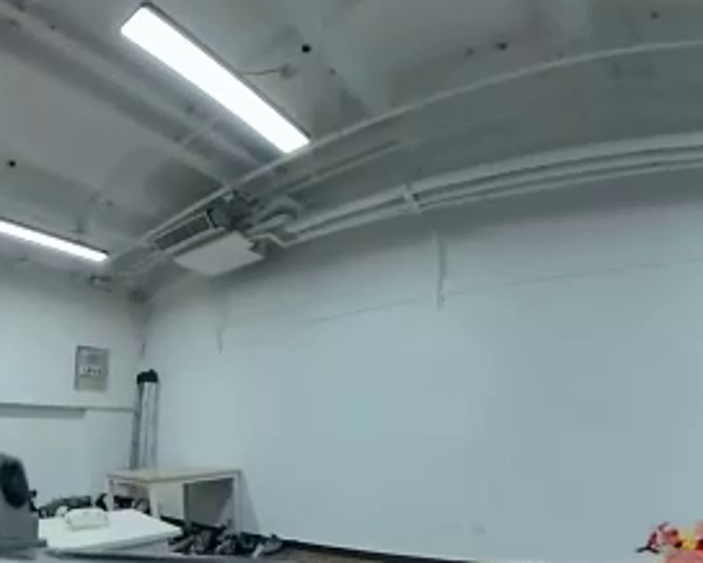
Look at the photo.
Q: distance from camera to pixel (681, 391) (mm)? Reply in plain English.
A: Pixel (681, 391) lies at roughly 1827mm from the camera.
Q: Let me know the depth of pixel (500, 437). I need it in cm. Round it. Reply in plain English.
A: From the viewpoint of this photo, pixel (500, 437) is 238cm away.
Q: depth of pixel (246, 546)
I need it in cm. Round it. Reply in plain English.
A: Relative to the camera, pixel (246, 546) sits at a depth of 282cm.
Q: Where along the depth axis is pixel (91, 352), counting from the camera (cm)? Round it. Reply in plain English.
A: Relative to the camera, pixel (91, 352) sits at a depth of 479cm.
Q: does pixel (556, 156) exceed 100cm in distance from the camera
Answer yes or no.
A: Yes
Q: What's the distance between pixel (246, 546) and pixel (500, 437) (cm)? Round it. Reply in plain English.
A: Pixel (246, 546) and pixel (500, 437) are 232cm apart.
